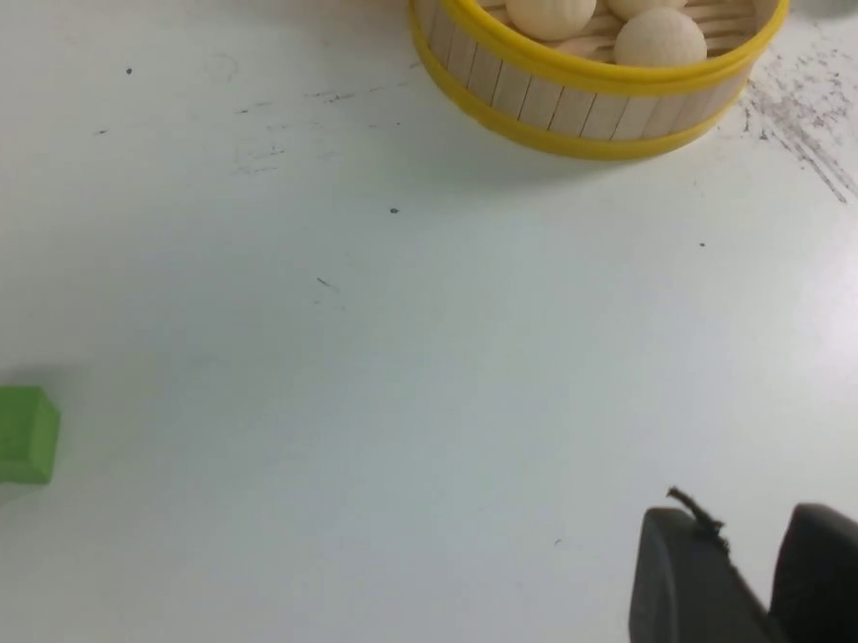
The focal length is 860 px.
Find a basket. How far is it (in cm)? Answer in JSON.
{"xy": [577, 106], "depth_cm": 48.0}
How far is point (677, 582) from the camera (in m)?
0.096
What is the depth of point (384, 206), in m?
0.488
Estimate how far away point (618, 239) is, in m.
0.492
